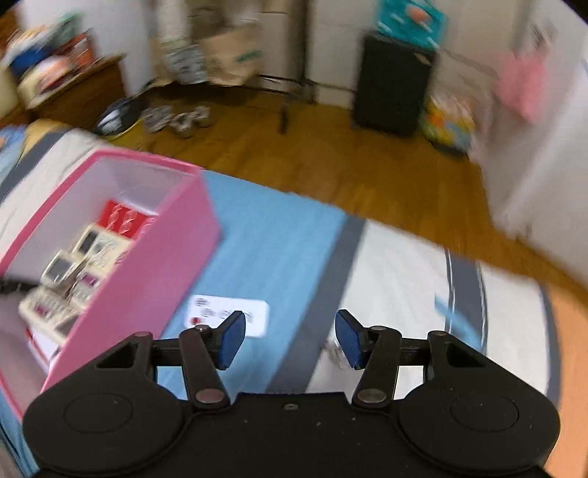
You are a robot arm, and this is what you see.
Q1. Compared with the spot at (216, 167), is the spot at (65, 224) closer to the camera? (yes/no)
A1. yes

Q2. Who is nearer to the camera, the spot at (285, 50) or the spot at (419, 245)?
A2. the spot at (419, 245)

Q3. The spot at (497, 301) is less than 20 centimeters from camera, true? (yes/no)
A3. no

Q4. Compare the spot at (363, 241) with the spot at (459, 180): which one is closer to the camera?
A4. the spot at (363, 241)

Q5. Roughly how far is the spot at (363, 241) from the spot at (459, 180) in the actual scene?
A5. about 106.0 centimeters

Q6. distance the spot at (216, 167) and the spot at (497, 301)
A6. about 102.5 centimeters

